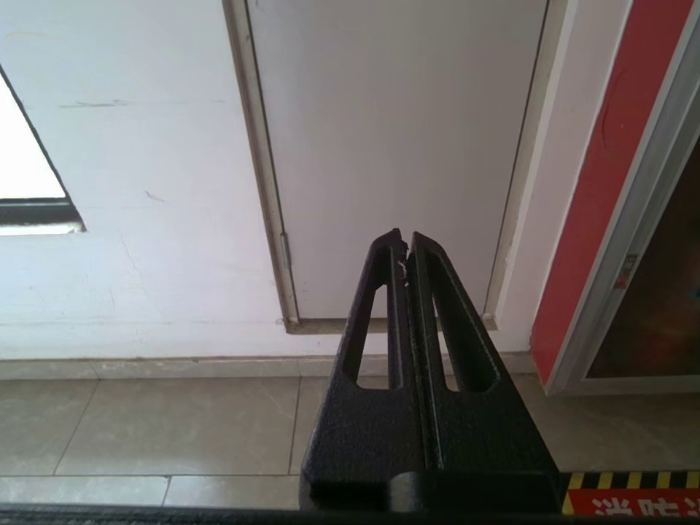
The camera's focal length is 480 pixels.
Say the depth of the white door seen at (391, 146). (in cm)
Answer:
That's 96.3 cm.
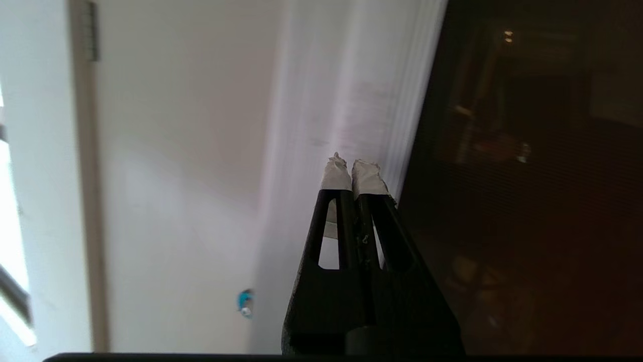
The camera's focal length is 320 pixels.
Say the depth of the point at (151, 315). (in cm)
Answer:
That's 68.2 cm.
